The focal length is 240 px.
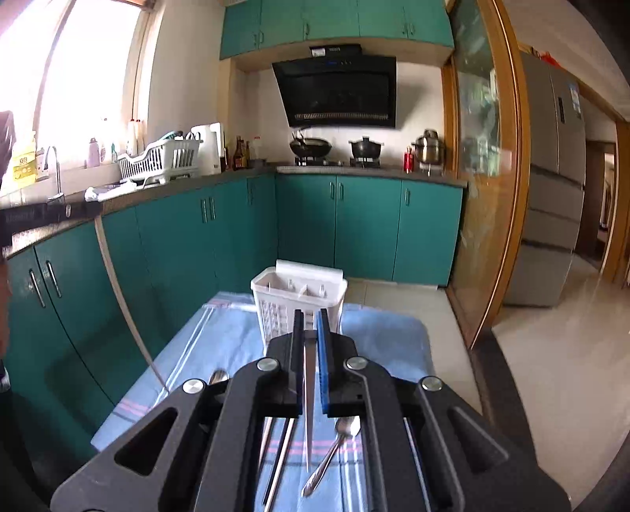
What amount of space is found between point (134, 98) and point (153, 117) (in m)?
0.20

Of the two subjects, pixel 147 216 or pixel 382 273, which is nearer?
pixel 147 216

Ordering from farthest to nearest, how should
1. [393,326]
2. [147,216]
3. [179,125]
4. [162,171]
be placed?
[179,125], [162,171], [147,216], [393,326]

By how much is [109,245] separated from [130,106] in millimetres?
1030

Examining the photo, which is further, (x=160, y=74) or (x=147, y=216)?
(x=160, y=74)

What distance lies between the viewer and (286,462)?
9.20 inches

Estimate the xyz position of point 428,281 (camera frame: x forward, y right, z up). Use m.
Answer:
(1.577, 0.824, -0.182)

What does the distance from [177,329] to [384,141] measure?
189.6cm

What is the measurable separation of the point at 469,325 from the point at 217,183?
57.26 inches

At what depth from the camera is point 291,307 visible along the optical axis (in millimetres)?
360

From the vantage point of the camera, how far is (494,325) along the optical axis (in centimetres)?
114.2

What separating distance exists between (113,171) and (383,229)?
162.3cm

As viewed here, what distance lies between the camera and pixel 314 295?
417 millimetres

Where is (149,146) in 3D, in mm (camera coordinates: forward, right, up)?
(737, -648, 437)

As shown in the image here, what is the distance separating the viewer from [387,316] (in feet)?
1.72

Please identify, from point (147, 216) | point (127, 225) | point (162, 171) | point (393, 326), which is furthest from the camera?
point (162, 171)

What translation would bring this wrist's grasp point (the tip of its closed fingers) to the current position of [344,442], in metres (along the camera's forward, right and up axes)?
(0.135, 0.045, -0.225)

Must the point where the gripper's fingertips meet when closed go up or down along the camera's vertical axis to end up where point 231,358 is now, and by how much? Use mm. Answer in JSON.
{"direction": "down", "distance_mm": 161}

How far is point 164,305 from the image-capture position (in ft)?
2.49

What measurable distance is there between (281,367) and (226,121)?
6.445 ft

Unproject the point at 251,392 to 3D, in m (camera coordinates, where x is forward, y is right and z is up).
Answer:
(0.063, -0.018, -0.041)

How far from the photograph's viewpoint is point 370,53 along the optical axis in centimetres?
134.0

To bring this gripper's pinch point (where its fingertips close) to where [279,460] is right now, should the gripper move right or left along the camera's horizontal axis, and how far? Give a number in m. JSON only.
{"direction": "left", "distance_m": 0.045}

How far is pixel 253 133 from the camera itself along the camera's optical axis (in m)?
1.97

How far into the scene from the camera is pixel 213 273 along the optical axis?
1.05 metres

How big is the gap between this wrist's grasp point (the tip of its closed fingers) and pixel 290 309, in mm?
239

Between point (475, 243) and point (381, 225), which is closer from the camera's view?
point (475, 243)
